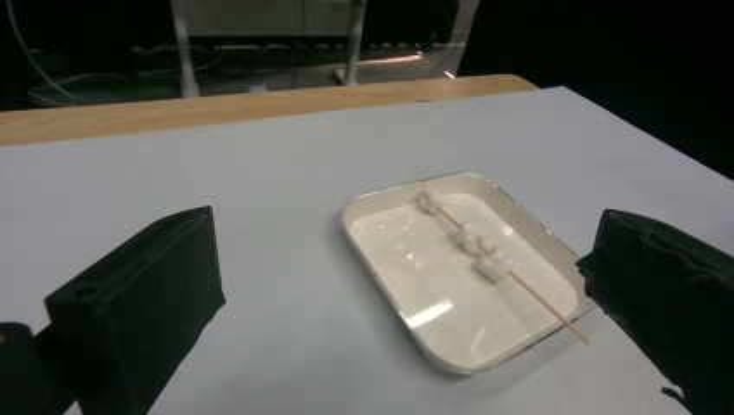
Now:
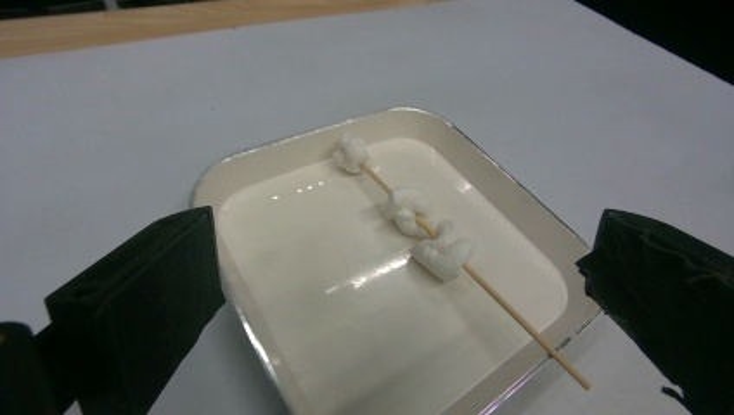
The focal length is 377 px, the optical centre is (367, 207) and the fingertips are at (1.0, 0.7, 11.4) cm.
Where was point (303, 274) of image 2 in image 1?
[406, 272]
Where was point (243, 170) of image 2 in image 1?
[366, 205]
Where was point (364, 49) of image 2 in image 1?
[430, 129]
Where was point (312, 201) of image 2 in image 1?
[406, 229]
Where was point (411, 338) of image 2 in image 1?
[477, 315]
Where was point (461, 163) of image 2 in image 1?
[503, 213]
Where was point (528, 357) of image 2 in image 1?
[551, 327]
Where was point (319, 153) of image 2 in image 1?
[409, 198]
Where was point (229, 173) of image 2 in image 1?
[359, 206]
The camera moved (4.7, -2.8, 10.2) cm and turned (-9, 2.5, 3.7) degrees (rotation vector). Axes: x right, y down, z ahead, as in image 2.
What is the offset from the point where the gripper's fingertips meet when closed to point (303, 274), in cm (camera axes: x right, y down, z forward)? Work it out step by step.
Match in image 1: (406, 272)
Lens distortion: small
With the camera's turn undone = (406, 272) rotated by (9, -2.5, -3.7) degrees = (391, 210)
Parallax in x = 391 - 303 = 88 px
Pixels from centre = 391 - 367 = 24 px
Depth = (focal length * move right - pixels from centre * move ahead) / parallax = (377 * 4.7 - 24 * 10.2) / 88 = (1771.9 - 244.8) / 88 = 1527.1 / 88 = 17.4 cm
Right of the camera = (x - centre x) * depth / focal length = (303 - 367) * 17.4 / 377 = -3.0 cm
Down from the camera = (y - centre y) * depth / focal length = (274 - 207) * 17.4 / 377 = 3.1 cm
From the fingertips = (right, down, depth) - fingertips = (-3.0, 3.1, 17.4) - (1.0, 0.7, 11.4) = (-4.0, 2.4, 6.0) cm
Between the fingers? no
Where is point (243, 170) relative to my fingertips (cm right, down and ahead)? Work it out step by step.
Match in image 1: (366, 205)
Lens distortion: small
With the camera's turn undone = (366, 205) rotated by (9, -2.5, -3.7) degrees = (347, 146)
Parallax in x = 347 - 243 = 104 px
Pixels from centre = 347 - 367 = -20 px
Depth = (focal length * move right - pixels from centre * move ahead) / parallax = (377 * 4.7 - (-20) * 10.2) / 104 = (1771.9 - (-204)) / 104 = 1975.9 / 104 = 19.0 cm
Right of the camera = (x - centre x) * depth / focal length = (243 - 367) * 19.0 / 377 = -6.2 cm
Down from the camera = (y - centre y) * depth / focal length = (170 - 207) * 19.0 / 377 = -1.9 cm
From the fingertips = (right, down, depth) - fingertips = (-6.2, -1.9, 19.0) - (1.0, 0.7, 11.4) = (-7.2, -2.6, 7.6) cm
Between the fingers? no
